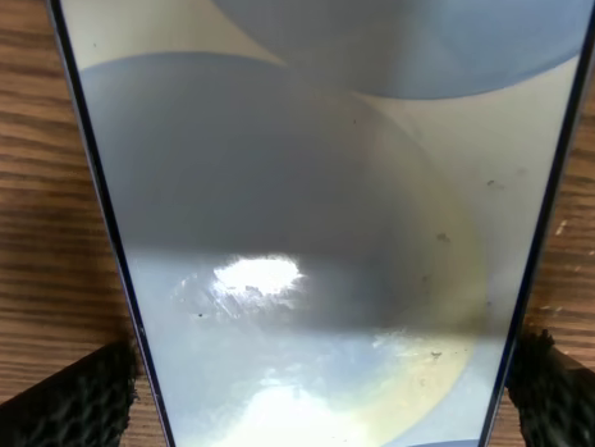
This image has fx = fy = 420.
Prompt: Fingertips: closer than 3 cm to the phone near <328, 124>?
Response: nope

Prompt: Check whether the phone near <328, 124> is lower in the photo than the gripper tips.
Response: nope

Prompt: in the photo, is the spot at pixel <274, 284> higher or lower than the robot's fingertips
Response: higher

